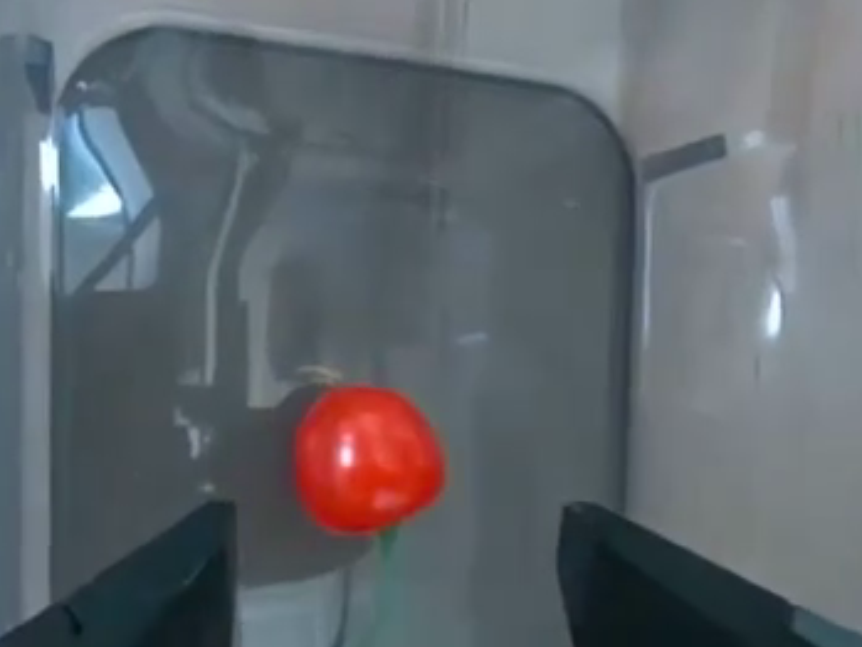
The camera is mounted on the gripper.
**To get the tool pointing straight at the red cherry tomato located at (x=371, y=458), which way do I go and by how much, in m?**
0.005 m to the left; 0.000 m up

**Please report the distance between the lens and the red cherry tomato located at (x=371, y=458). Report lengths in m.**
0.136 m

